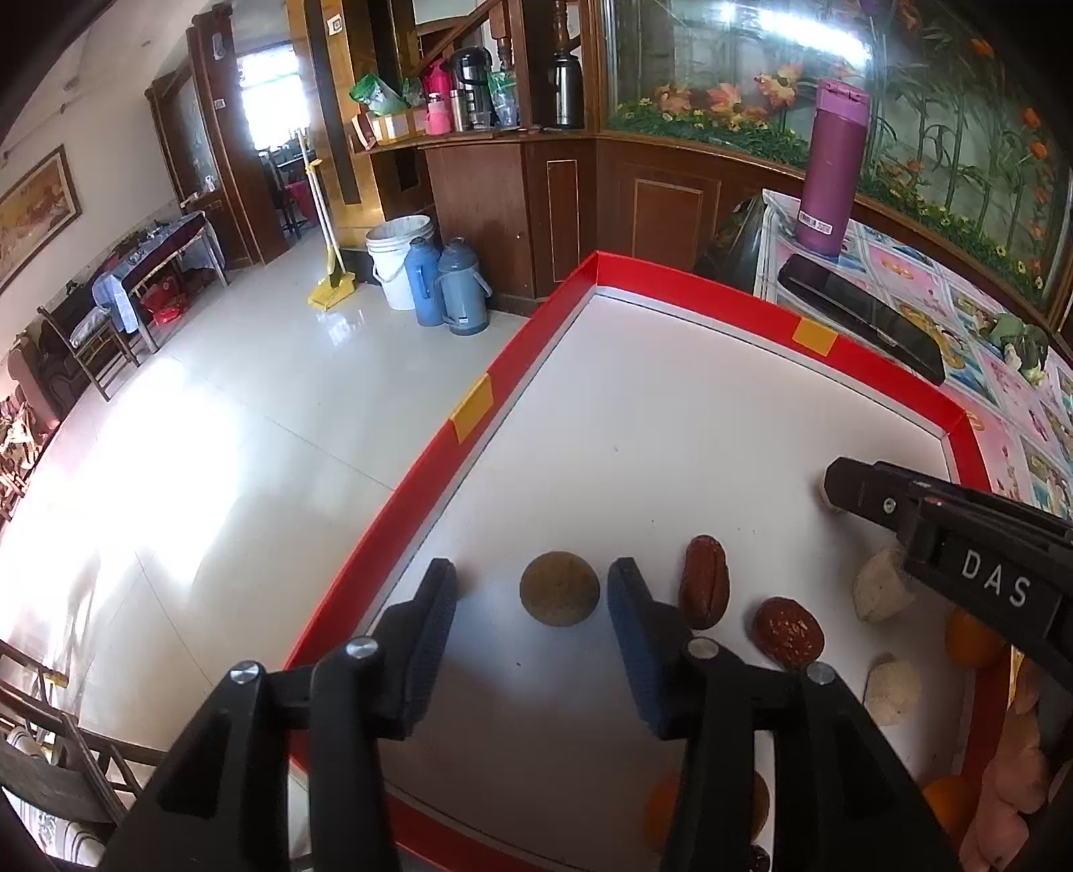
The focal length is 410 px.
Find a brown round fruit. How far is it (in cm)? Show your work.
Location: (558, 589)
Edges: (519, 589), (600, 589)
Span in the image = 600 - 519 = 81 px
True span ≈ 2.3 cm
Distance from the camera = focal length * true span / span in the image = 410 * 2.3 / 81 = 11.6 cm
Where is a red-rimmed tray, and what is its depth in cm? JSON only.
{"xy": [430, 470], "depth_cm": 13.1}
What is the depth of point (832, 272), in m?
0.271
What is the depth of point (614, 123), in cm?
99.0
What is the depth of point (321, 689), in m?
0.061
